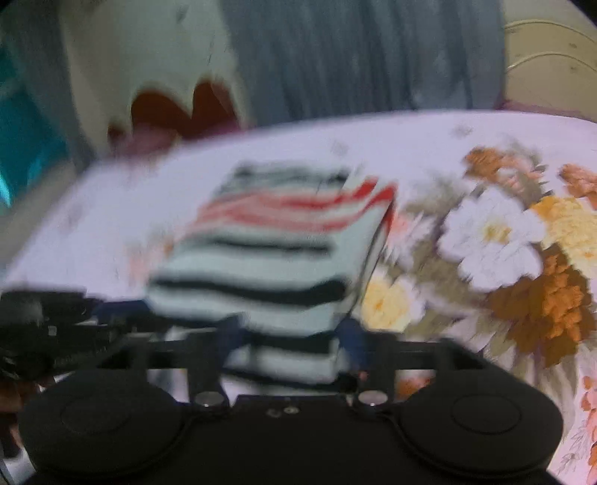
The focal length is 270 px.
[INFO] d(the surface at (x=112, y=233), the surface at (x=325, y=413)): 52 centimetres
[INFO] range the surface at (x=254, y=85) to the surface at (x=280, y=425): 171 centimetres
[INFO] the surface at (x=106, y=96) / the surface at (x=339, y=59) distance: 192 centimetres
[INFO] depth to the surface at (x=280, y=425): 5 centimetres
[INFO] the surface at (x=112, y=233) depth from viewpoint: 44 centimetres
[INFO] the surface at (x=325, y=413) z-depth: 5 centimetres
